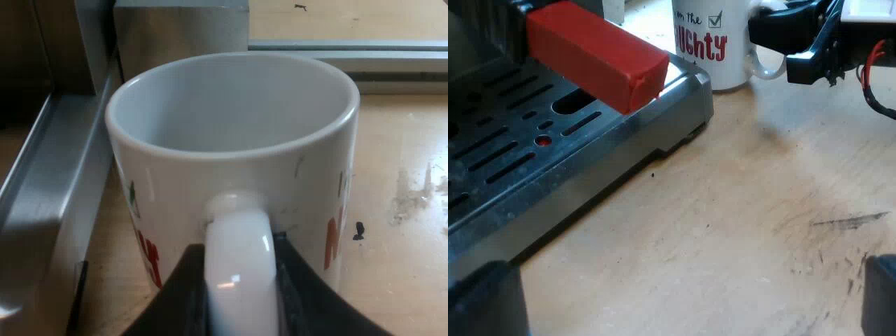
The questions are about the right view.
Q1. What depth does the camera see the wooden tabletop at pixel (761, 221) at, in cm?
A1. 36.9

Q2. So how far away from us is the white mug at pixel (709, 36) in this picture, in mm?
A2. 441

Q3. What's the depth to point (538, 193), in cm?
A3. 29.9

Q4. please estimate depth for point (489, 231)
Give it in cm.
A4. 27.5

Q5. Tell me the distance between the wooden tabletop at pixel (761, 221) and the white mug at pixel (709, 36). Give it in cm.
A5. 17.8

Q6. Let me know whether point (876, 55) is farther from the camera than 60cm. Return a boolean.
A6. False

